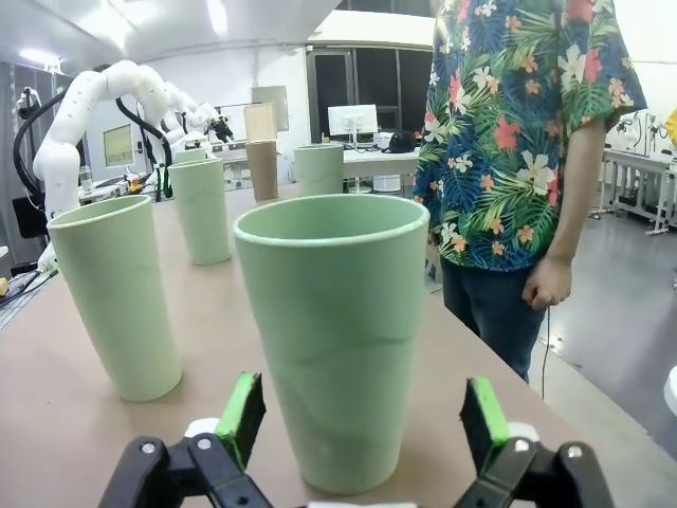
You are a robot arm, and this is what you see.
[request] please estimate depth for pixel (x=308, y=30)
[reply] About 5.20 metres
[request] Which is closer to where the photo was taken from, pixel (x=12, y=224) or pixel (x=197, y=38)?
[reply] Pixel (x=12, y=224)
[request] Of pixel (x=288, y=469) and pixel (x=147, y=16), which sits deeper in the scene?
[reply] Pixel (x=147, y=16)
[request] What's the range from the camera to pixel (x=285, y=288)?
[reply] About 0.14 metres
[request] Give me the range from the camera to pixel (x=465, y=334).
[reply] About 0.35 metres
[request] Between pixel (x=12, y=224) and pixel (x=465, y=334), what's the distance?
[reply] About 4.44 metres
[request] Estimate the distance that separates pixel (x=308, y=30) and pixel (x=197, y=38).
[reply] About 1.74 metres
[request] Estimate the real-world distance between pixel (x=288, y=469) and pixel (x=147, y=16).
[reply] About 5.15 metres
